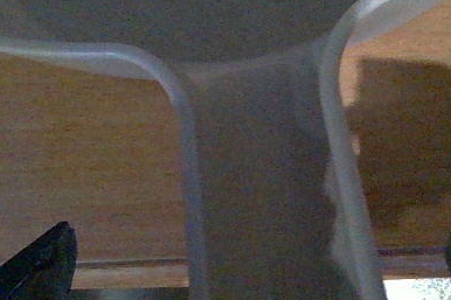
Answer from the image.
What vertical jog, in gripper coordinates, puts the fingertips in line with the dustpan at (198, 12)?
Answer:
2.9 cm up
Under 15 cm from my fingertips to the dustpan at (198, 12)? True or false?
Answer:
True
